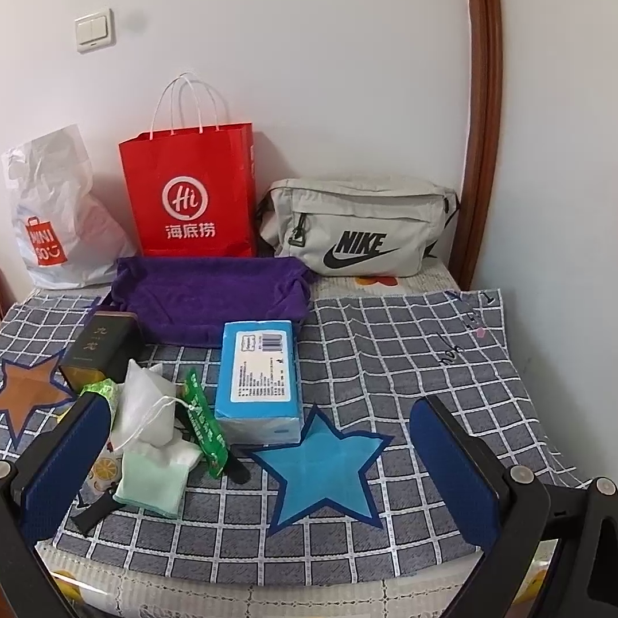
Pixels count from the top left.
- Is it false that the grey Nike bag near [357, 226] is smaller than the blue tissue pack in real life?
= yes
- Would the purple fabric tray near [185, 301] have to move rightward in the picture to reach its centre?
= yes
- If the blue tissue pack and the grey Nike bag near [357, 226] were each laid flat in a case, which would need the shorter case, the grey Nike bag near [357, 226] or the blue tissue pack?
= the blue tissue pack
